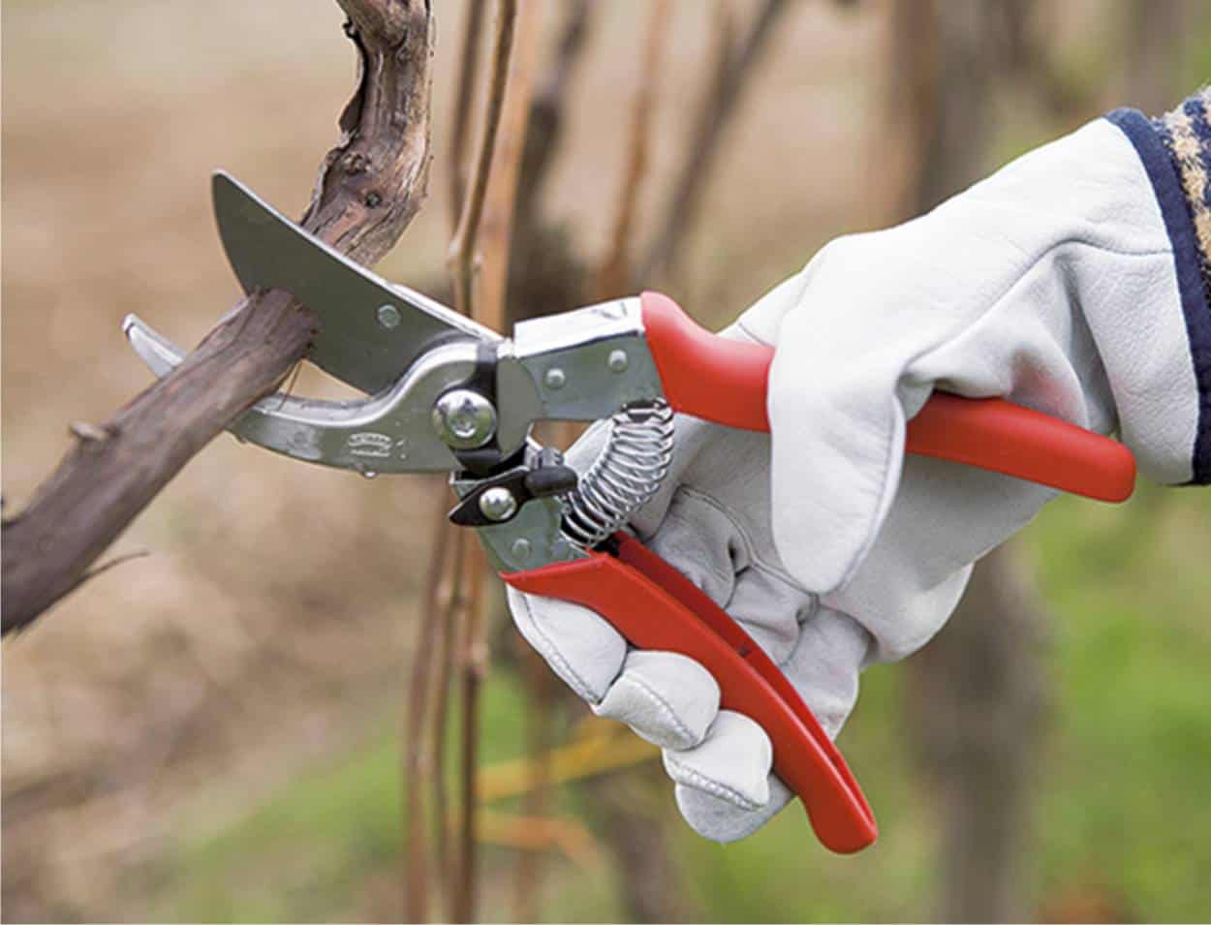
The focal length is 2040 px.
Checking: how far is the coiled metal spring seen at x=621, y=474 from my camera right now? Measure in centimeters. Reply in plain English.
In camera coordinates, the coiled metal spring seen at x=621, y=474 has a depth of 43.3 cm.
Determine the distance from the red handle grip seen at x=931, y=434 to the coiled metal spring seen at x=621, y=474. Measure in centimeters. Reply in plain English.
The distance from the red handle grip seen at x=931, y=434 to the coiled metal spring seen at x=621, y=474 is 6.5 cm.
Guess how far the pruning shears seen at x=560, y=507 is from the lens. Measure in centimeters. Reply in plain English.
The pruning shears seen at x=560, y=507 has a depth from the camera of 44.1 cm.
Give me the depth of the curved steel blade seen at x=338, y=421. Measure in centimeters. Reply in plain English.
The curved steel blade seen at x=338, y=421 has a depth from the camera of 42.0 cm.
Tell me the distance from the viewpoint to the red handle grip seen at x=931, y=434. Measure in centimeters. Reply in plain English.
The z-distance from the camera to the red handle grip seen at x=931, y=434 is 42.6 cm.
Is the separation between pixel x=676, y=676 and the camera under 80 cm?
yes
